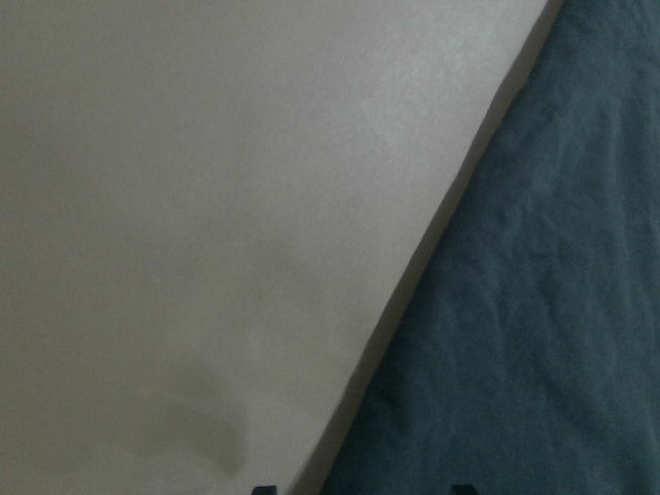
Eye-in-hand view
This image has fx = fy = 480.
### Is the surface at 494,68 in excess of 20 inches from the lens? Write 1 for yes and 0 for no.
0

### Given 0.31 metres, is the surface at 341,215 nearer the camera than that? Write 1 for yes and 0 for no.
1

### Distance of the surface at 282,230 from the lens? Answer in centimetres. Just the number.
17.3

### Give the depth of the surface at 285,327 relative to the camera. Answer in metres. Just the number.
0.174

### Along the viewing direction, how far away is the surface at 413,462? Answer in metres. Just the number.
0.197

